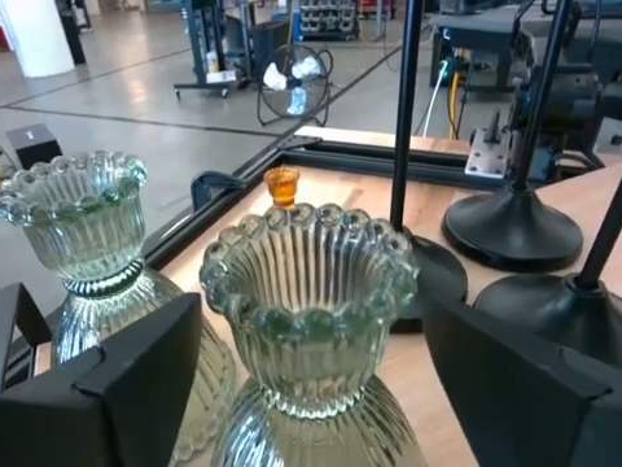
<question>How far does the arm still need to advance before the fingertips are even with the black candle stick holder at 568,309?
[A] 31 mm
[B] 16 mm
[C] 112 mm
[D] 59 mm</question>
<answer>D</answer>
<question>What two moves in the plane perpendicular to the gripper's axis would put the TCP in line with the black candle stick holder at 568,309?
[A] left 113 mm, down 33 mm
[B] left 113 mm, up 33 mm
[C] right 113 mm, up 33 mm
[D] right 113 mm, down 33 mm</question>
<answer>D</answer>
